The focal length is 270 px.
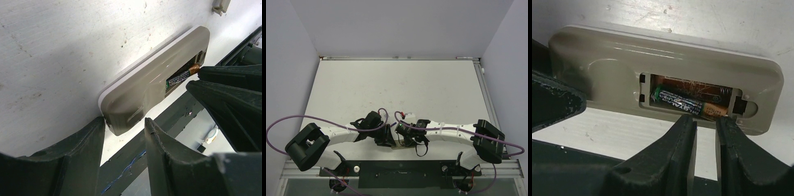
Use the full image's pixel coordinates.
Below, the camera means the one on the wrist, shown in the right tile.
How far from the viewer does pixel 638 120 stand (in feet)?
0.641

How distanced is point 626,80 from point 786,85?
95 millimetres

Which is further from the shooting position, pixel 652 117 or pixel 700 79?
pixel 652 117

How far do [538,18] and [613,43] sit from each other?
56 mm

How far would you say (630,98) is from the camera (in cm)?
15.8

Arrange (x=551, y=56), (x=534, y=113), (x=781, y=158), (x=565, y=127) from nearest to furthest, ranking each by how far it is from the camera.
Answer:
(x=534, y=113), (x=551, y=56), (x=781, y=158), (x=565, y=127)

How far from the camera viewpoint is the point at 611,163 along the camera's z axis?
0.225 m

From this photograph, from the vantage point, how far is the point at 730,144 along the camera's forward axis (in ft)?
0.317

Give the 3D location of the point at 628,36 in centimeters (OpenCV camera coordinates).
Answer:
(-1.8, -3.4, 15.2)

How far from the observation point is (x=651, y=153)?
0.091 m

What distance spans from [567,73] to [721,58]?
86 millimetres

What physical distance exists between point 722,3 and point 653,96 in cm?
6.4

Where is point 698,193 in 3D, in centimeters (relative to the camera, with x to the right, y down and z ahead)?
(3.0, 7.9, 22.3)

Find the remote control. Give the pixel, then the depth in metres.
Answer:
(611, 59), 0.148 metres

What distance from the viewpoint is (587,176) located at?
0.035 m

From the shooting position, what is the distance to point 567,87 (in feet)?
0.470

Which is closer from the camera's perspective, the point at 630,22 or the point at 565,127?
the point at 630,22

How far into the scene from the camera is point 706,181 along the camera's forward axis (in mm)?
213
